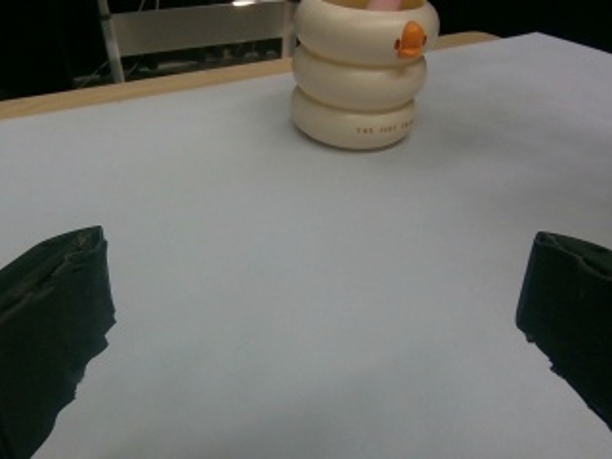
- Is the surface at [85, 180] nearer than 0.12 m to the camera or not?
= no
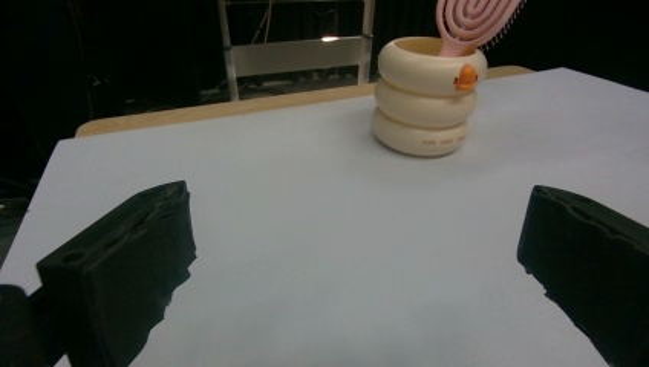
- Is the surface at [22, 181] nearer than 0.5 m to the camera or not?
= no
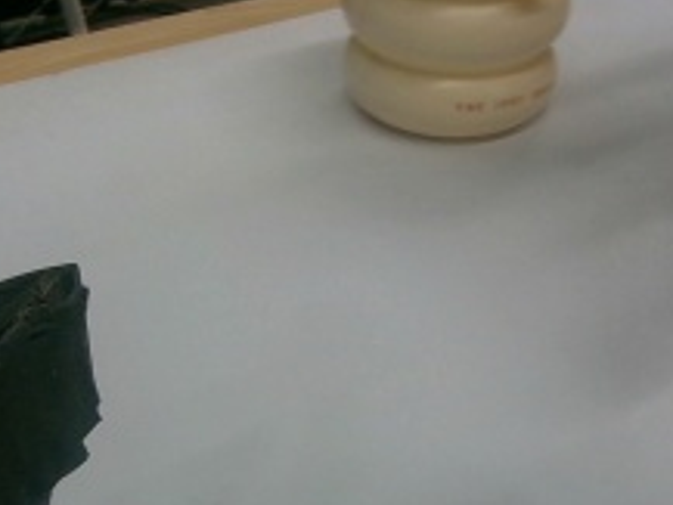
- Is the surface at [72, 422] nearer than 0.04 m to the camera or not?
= no
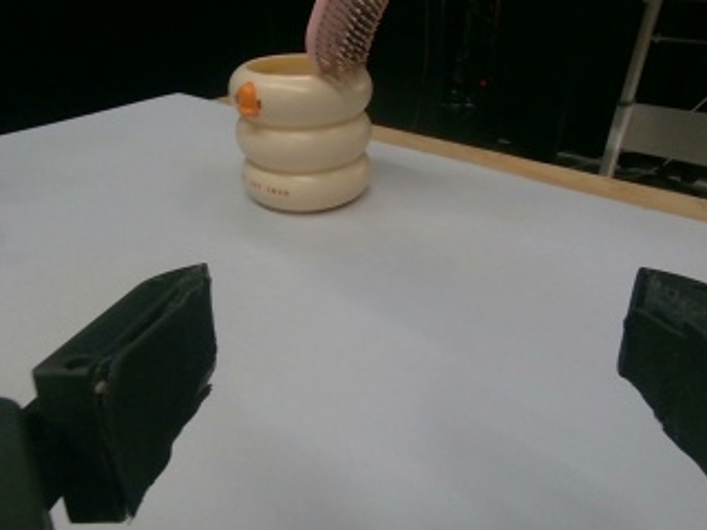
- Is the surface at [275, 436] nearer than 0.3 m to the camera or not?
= yes
